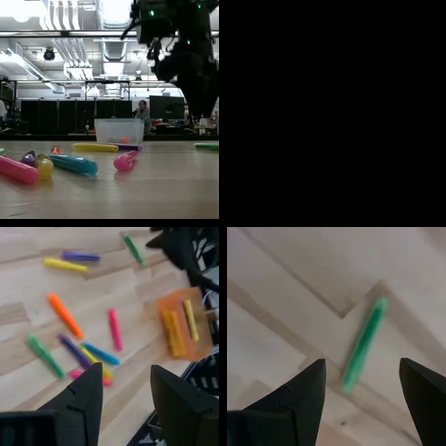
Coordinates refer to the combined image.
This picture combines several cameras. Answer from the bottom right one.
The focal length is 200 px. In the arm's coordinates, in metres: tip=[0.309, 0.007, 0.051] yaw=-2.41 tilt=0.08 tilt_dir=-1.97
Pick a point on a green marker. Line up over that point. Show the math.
Green marker: pixel (363, 346)
Going straight down, the gripper lands at: (356, 335)
Offset right in the picture ≈ 0.006 m
Offset up in the picture ≈ -0.008 m
Picture right, in the arm's axes = (cos(yaw), sin(yaw)) = (cos(-2.41), sin(-2.41)) = (-0.744, -0.668)
Picture up, in the arm's axes = (-sin(yaw), cos(yaw)) = (0.668, -0.744)
Move = offset right × picture right + offset up × picture up = 0.006 × (-0.744, -0.668) + (-0.008) × (0.668, -0.744) = (-0.010, 0.002) m
Goal = tip + move = (0.309, 0.007) + (-0.010, 0.002) = (0.299, 0.009) m
Distance to move = √((-0.010)² + 0.002²) = 0.010 m
Lined up already (within 0.02 m)? 0.010 < 0.02, so yes
